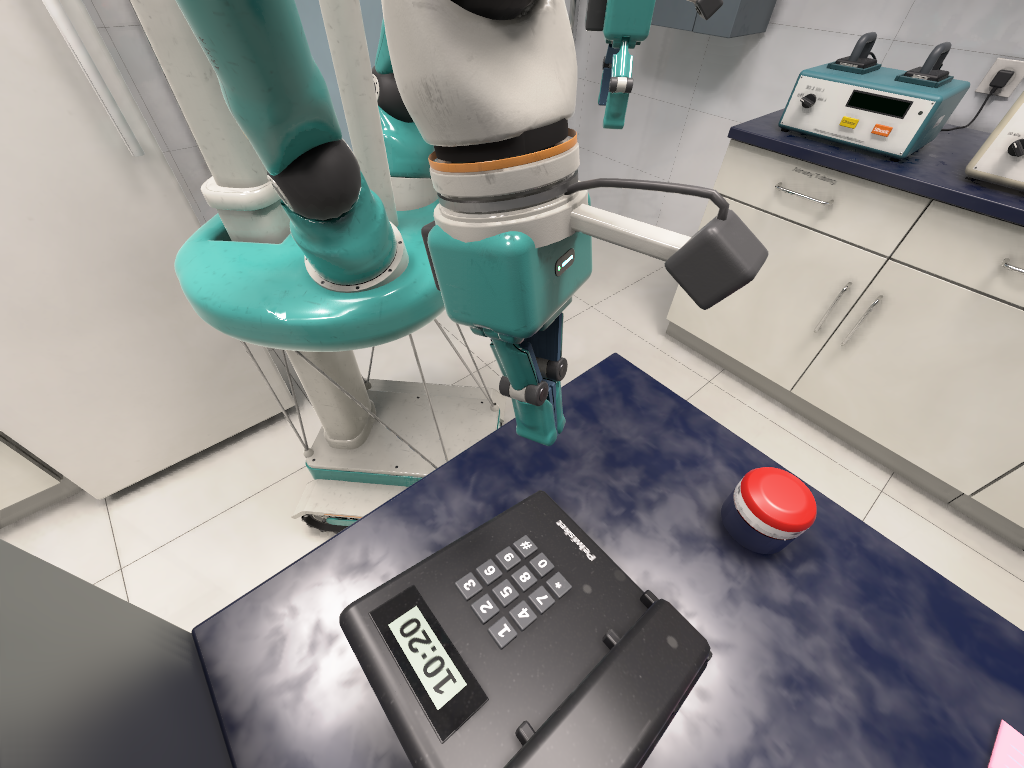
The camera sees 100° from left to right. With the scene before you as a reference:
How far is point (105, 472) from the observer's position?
4.070 feet

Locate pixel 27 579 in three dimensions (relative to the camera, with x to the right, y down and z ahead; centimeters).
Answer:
(-24.4, 9.8, 21.4)

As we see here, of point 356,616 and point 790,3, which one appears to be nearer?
point 356,616

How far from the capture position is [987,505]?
4.126ft

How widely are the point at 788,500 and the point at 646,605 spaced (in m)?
0.153

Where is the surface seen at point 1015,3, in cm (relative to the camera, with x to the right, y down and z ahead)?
(138.8, -104.9, 117.6)

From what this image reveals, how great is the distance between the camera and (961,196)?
0.994 m

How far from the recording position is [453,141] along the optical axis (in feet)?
0.508

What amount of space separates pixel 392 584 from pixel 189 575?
1.245 metres

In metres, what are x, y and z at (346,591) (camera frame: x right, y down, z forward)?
(-0.142, 0.178, 0.366)

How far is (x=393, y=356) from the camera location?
1.797 meters

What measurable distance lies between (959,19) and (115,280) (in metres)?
2.417

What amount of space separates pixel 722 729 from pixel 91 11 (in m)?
2.017

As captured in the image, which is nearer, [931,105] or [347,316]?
[347,316]

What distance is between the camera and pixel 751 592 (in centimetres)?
37.4

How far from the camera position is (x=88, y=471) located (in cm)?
120.8

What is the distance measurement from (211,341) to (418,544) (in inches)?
45.97

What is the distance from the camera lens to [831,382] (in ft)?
4.712

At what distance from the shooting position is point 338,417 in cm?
112.1

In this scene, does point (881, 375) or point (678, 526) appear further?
point (881, 375)

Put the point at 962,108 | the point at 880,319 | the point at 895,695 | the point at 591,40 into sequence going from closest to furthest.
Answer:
1. the point at 895,695
2. the point at 880,319
3. the point at 962,108
4. the point at 591,40

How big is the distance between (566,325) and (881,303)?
3.603 feet

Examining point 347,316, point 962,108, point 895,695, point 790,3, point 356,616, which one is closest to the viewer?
point 356,616
